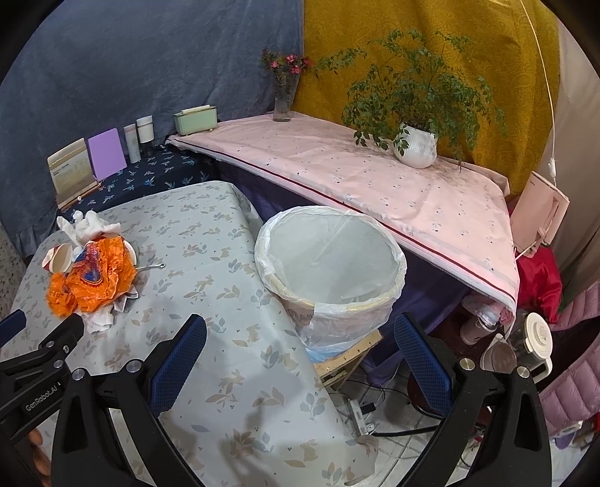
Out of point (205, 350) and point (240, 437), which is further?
point (205, 350)

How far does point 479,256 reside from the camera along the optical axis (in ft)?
1.147

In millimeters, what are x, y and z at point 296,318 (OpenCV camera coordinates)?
(-7, 91, 313)

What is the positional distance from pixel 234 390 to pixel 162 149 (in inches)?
45.99

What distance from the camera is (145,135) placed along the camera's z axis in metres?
0.808

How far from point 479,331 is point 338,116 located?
3.793 ft

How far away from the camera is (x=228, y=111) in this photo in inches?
42.16

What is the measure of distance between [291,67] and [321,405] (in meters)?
1.270

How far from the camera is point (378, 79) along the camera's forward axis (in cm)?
70.0

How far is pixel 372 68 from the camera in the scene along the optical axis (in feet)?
1.993

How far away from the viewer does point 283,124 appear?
102.8cm

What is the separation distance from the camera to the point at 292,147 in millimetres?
725

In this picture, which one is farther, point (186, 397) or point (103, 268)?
point (103, 268)

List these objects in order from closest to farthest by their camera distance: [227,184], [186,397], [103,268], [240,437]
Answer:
[240,437] → [186,397] → [103,268] → [227,184]

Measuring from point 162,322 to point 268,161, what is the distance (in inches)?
18.55

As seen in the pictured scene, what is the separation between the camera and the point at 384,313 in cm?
33.1

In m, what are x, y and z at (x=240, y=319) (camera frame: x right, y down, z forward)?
(-0.079, 0.086, 0.283)
